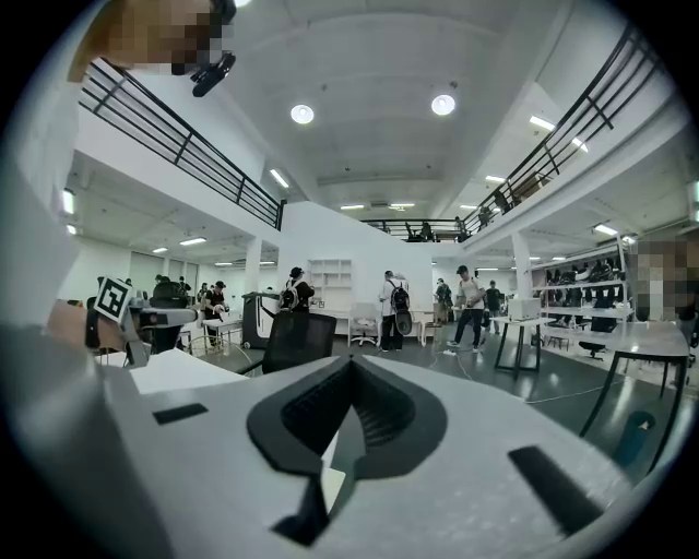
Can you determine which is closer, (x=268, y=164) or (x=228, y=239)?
(x=228, y=239)

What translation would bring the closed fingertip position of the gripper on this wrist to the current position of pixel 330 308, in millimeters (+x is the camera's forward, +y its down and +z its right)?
(3704, 742, -470)

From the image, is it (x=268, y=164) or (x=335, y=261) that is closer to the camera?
(x=335, y=261)

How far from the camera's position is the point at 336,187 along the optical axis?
7440mm

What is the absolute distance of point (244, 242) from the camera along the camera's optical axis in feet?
14.22

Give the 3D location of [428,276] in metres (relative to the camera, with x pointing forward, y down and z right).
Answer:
(3.797, 0.047, 1.916)

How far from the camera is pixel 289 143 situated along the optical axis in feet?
14.56

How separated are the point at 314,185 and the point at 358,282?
18.244ft

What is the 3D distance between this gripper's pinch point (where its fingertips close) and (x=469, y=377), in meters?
2.61

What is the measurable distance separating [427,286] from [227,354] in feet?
14.75

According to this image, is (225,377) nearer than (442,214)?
Yes

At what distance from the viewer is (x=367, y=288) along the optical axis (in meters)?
3.85

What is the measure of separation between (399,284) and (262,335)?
2909 mm

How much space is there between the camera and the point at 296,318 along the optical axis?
3.550 ft

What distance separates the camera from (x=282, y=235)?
14.580ft

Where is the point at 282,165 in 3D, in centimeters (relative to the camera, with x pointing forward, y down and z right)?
(465.3, -366.0, -227.7)

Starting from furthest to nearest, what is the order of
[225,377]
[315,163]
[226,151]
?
[315,163] → [226,151] → [225,377]

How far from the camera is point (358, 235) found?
409.9 centimetres

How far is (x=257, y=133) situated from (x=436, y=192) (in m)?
7.80

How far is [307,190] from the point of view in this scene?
6537 millimetres

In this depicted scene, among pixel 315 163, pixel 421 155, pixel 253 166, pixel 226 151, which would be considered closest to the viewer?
pixel 226 151

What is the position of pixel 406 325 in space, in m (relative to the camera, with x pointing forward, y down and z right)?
(2.954, 0.973, 1.071)

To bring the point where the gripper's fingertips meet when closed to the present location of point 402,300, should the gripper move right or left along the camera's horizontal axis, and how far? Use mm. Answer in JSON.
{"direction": "right", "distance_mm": 1009}

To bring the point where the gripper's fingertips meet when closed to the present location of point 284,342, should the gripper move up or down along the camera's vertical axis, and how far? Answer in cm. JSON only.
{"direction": "down", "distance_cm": 39.4}

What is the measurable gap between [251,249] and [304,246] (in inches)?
53.03

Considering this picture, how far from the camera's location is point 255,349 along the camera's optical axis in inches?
108.20

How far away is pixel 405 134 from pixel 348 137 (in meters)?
1.90
